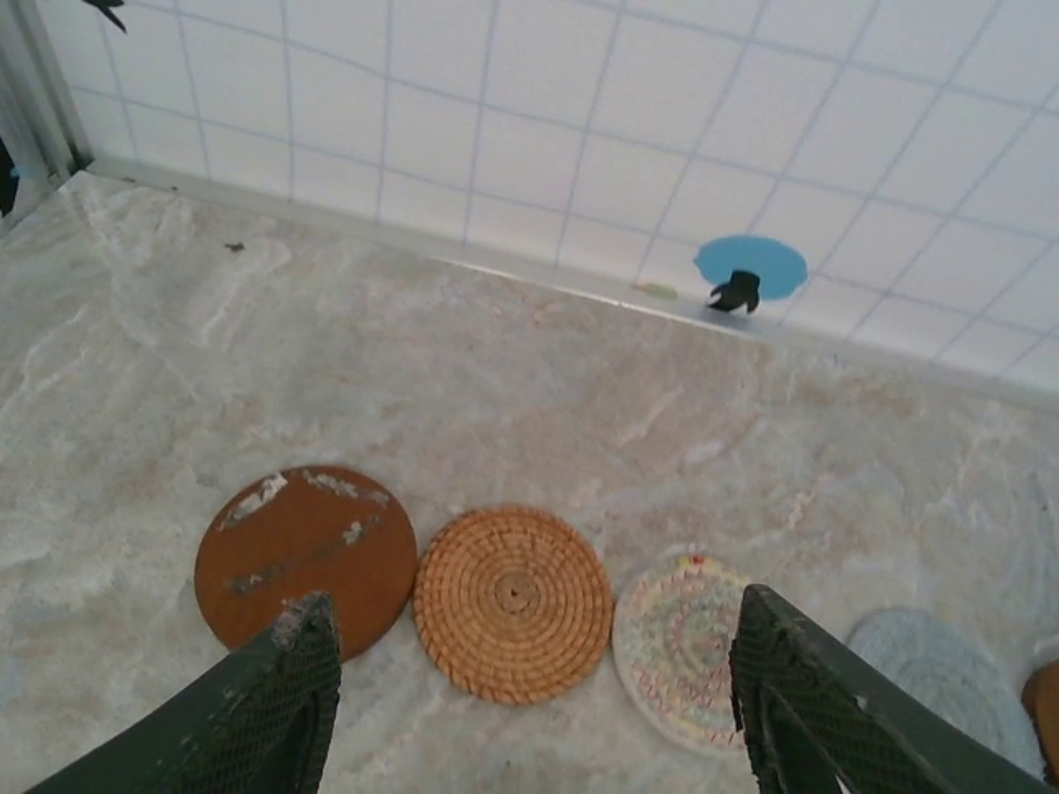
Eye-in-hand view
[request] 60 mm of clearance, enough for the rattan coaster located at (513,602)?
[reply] No
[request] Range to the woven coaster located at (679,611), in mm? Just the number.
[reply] 354
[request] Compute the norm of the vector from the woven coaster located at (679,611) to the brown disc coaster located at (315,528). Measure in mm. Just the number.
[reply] 201
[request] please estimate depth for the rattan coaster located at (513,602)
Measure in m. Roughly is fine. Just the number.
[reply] 0.34
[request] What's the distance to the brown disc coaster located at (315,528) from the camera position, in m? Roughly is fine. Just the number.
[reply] 0.34
